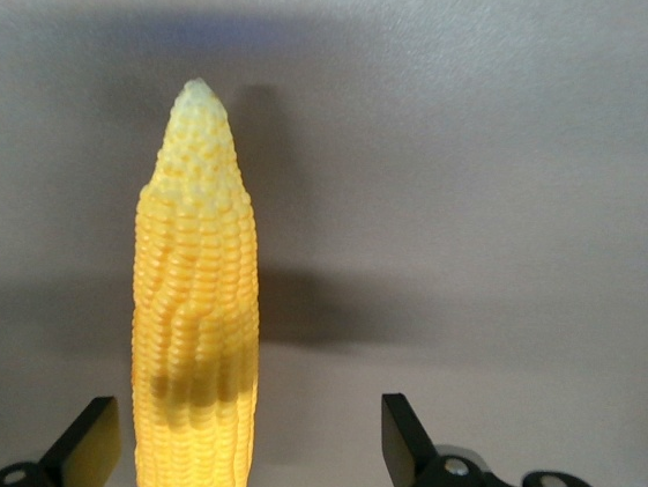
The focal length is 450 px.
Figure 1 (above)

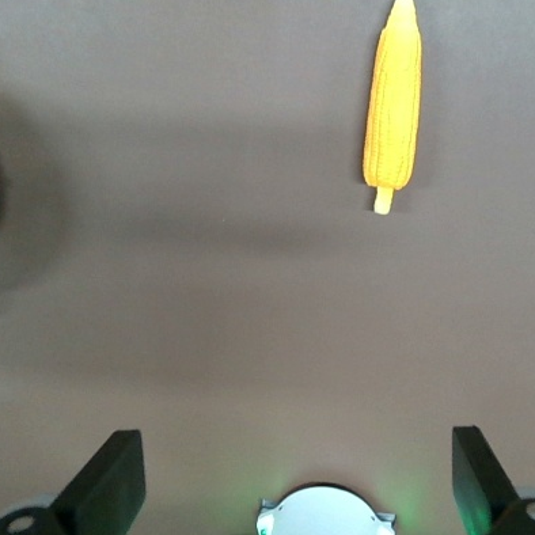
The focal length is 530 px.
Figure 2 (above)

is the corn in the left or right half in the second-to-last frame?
Left
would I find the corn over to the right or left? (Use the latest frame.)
Right
